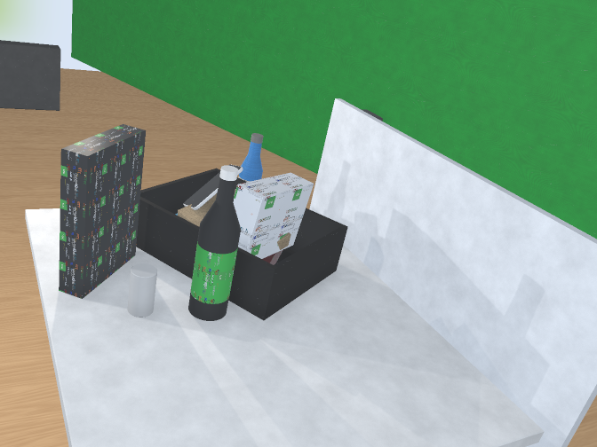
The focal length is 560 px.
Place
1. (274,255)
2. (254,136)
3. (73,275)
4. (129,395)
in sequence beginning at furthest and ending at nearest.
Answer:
(254,136) > (274,255) > (73,275) > (129,395)

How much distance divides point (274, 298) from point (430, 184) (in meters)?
0.456

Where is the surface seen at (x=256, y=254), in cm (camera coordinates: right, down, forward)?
(-8.9, 6.4, 117.1)

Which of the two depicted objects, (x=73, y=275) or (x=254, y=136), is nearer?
(x=73, y=275)

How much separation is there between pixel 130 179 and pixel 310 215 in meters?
0.437

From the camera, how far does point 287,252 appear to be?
4.506 ft

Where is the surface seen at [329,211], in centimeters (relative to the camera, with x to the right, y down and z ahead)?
(9.0, -3.5, 164.5)

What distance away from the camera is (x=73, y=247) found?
1003 millimetres

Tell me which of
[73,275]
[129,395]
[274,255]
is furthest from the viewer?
[274,255]

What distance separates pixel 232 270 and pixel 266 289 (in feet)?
0.268

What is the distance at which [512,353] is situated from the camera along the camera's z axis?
1.114m

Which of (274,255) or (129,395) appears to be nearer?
(129,395)

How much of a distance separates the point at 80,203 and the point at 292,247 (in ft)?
1.863

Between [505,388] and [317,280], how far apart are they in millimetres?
439

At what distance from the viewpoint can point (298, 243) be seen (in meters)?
1.372

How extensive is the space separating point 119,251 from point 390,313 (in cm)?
59.2

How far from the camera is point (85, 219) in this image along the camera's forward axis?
97.4 cm

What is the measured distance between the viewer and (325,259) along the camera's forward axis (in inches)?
49.49

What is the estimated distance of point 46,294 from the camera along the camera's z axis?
1.034 metres

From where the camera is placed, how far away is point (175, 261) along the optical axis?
3.930 feet

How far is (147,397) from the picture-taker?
0.860 metres

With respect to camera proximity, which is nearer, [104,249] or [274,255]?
[104,249]

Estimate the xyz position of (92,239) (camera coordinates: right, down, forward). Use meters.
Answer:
(-0.381, 0.031, 1.019)
